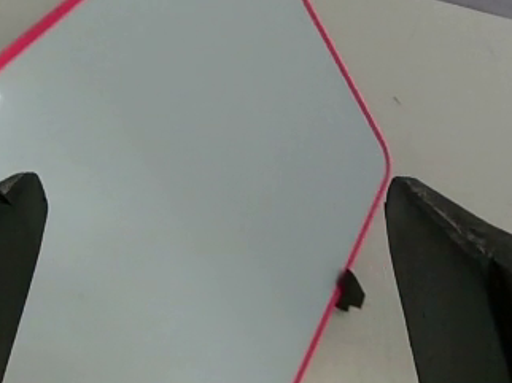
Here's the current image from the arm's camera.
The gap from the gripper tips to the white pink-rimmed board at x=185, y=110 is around 0.22 metres.
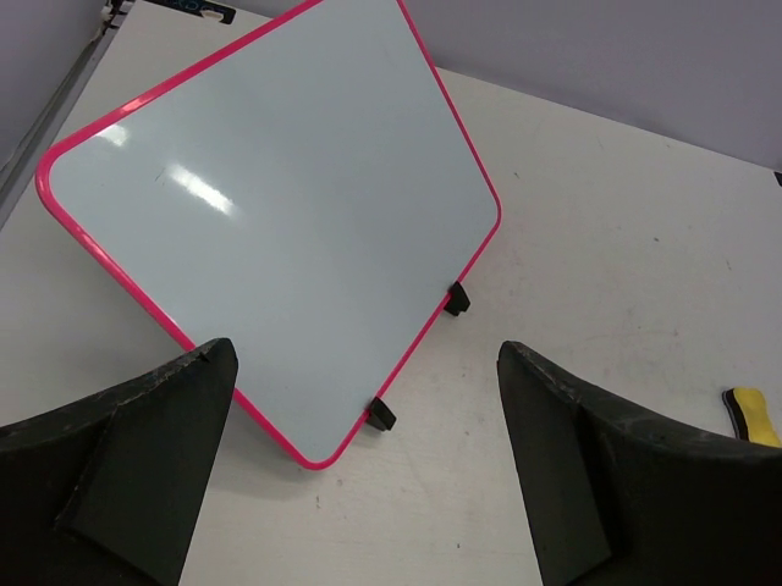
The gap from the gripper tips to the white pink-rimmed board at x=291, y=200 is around 0.23 metres.
